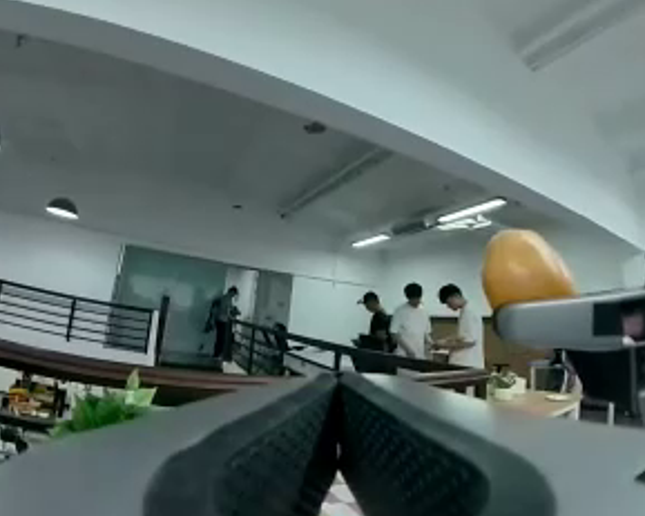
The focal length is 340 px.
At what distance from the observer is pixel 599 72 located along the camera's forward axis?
232.3 centimetres

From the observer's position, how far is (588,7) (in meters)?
1.701

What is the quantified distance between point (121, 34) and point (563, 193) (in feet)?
9.715

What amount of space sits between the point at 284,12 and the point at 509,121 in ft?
5.595

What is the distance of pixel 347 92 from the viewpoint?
4.662ft

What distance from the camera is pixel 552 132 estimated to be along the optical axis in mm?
2358

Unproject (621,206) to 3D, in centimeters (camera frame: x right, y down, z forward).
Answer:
(330.8, -46.4, 294.2)

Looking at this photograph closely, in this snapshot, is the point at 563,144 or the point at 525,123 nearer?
the point at 525,123

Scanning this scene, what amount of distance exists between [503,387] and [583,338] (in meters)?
2.360

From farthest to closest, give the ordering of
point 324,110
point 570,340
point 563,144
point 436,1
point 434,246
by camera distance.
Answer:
point 434,246, point 563,144, point 436,1, point 324,110, point 570,340

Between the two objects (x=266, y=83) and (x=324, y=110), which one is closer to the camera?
(x=266, y=83)

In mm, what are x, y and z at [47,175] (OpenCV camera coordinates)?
(-5082, -1363, 5104)

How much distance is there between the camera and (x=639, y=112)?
8.607 ft

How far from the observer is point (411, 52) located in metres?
1.692

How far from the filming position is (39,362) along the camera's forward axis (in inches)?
33.40

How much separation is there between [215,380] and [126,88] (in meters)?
3.859

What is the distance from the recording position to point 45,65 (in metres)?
2.851
